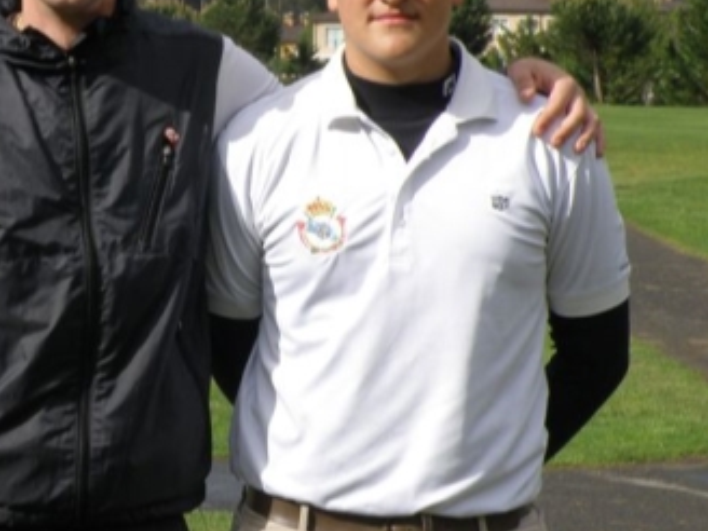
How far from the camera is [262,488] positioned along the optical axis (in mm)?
3772

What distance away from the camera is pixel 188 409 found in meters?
3.72

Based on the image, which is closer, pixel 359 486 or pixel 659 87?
pixel 359 486

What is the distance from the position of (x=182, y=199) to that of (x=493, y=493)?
0.78m

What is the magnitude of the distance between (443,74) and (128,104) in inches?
23.4

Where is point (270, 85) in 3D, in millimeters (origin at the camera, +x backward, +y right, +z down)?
(-4041, -166, -361)

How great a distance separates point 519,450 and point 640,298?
20767 mm

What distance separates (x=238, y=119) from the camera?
3865 mm

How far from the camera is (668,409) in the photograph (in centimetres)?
1694

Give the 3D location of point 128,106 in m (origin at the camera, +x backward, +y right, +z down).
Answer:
(-3.74, -0.42, -0.30)

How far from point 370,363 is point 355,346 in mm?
41

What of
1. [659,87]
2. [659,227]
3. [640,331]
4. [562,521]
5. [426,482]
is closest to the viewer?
[426,482]

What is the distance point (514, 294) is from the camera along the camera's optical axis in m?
3.71

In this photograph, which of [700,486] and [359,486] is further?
[700,486]

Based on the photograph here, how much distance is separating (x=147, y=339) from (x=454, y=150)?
658 mm

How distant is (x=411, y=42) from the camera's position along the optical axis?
3690 mm

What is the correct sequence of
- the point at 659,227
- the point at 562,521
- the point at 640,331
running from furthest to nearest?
the point at 659,227, the point at 640,331, the point at 562,521

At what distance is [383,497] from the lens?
3.66m

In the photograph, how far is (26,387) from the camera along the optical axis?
361cm

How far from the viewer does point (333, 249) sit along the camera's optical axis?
365 cm

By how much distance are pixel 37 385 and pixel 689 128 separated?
166 ft

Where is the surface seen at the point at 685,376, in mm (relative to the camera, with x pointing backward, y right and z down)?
(-18694, 2999, 1006)
